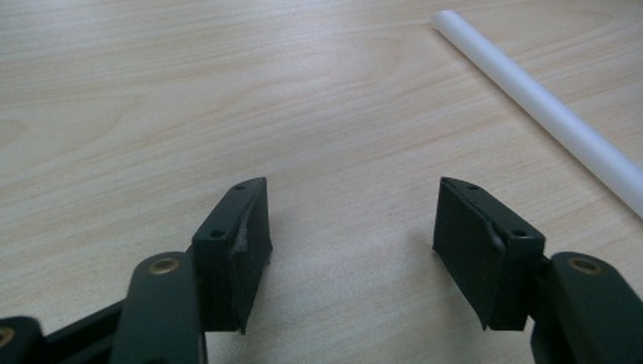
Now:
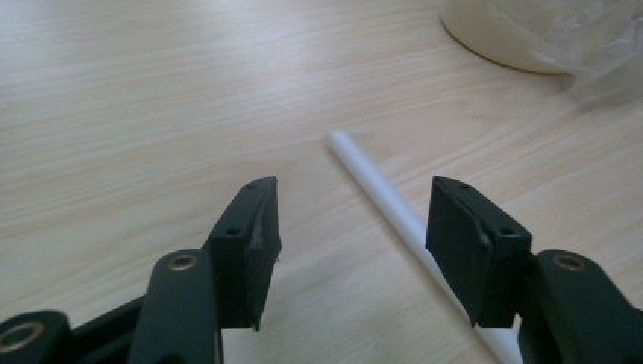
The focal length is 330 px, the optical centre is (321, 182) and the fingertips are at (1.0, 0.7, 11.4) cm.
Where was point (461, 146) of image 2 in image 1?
[572, 36]
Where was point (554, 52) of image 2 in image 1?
out of view
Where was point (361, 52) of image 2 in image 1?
out of view
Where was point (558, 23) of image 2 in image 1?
out of view
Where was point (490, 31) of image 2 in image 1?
out of view
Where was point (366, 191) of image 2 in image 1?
[479, 68]
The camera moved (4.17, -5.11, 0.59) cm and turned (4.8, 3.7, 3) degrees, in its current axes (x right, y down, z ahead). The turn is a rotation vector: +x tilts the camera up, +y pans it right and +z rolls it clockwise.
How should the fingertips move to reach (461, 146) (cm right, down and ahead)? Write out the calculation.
Same point in image 1: (572, 36)
Lens distortion: small
Without the rotation = (572, 36) rotated by (-4.8, -3.7, -3) degrees = (526, 62)
Disparity in y = 62 - 146 = -84 px
Pixels from centre = 62 - 182 = -120 px
Depth = (focal length · move down - pixels from centre · move ahead) / disparity = (330 · (-5.11) - (-120) · 0.59) / (-84) = (-1686.3 - (-70.8)) / (-84) = -1615.5 / (-84) = 19.2 cm
Right of the camera = (x - centre x) · depth / focal length = (461 - 321) · 19.2 / 330 = 8.1 cm
Down from the camera = (y - centre y) · depth / focal length = (146 - 182) · 19.2 / 330 = -2.1 cm
Offset = (right, down, depth) - fingertips = (8.1, -2.1, 19.2) - (1.0, 0.7, 11.4) = (7.1, -2.8, 7.8) cm
Between the fingers? no
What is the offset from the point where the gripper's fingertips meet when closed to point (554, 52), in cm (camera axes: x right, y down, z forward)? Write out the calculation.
Same point in image 1: out of view, so can't triangulate
Estimated depth ≈ 22.4 cm
Right of the camera ≈ 16.0 cm
Down from the camera ≈ -8.9 cm
Offset = (right, down, depth) - fingertips = (16.0, -8.9, 22.4) - (1.0, 0.7, 11.4) = (15.0, -9.6, 11.0) cm
Between the fingers? no
